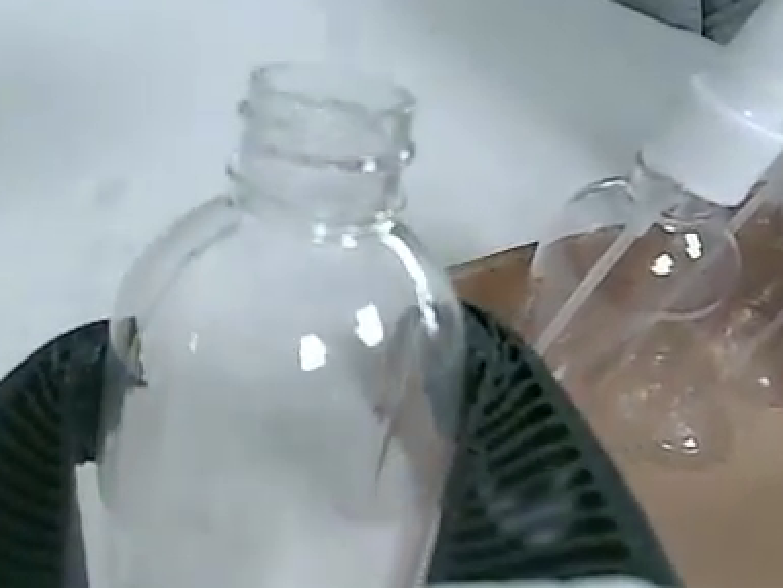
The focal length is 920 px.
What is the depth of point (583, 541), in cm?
8.6
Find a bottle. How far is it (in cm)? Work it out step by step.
Position in the image: (281, 416)
Edges: (105, 382), (460, 382)
Apparent size = 460 - 105 = 355 px
Physical size ~ 4.5 cm
Depth = focal length * physical size / apparent size = 920 * 4.5 / 355 = 11.7 cm
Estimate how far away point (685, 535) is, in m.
0.26
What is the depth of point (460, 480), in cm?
10.0
